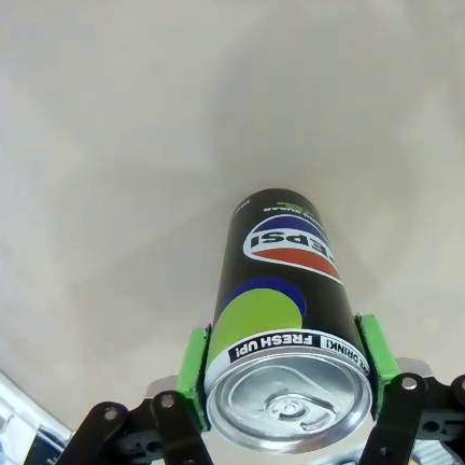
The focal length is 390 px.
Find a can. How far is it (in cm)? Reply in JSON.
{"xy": [286, 384], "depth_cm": 10.9}
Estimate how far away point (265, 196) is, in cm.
22.4
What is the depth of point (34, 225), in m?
0.242
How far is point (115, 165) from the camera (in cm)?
22.9
